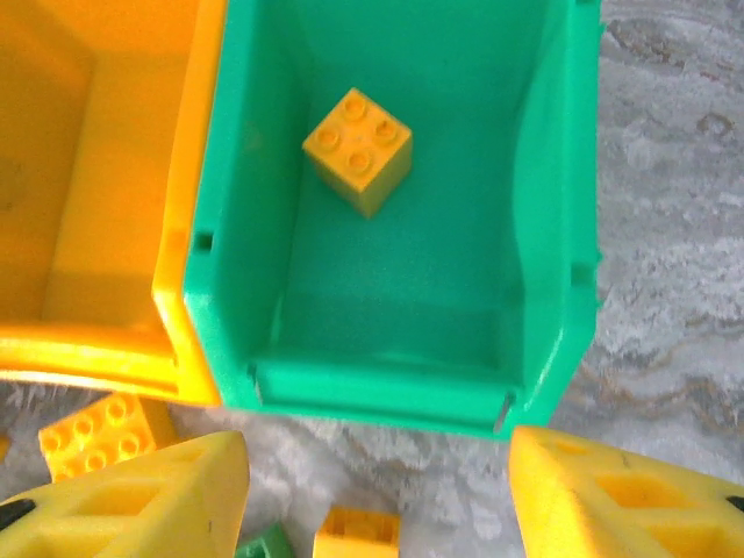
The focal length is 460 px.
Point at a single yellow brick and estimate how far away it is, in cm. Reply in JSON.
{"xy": [358, 150], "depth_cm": 17.7}
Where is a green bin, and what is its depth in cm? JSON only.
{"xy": [465, 292], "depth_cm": 20.5}
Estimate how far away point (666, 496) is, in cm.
6.7
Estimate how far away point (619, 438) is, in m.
0.193
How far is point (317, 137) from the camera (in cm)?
17.8
